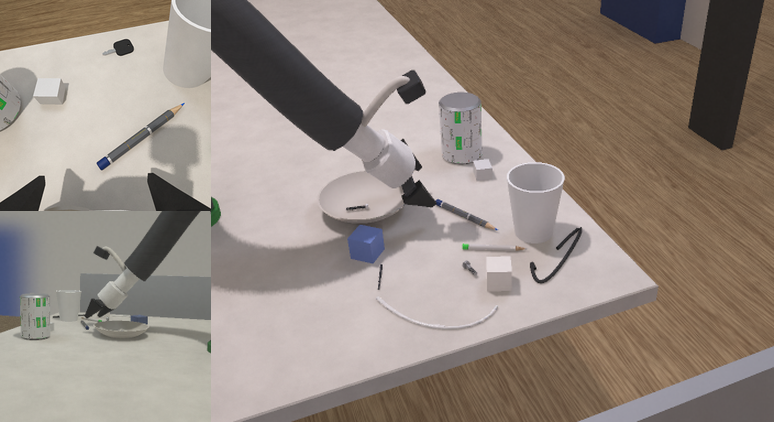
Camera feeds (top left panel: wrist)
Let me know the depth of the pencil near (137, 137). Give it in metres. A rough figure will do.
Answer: 0.20 m.
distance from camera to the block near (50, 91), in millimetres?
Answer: 221 mm.
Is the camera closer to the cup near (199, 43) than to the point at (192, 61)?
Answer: Yep.
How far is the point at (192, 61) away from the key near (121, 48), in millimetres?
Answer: 116 mm.
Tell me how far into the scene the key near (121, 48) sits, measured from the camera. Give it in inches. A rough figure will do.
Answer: 11 in.
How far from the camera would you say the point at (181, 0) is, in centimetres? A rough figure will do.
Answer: 19 cm.
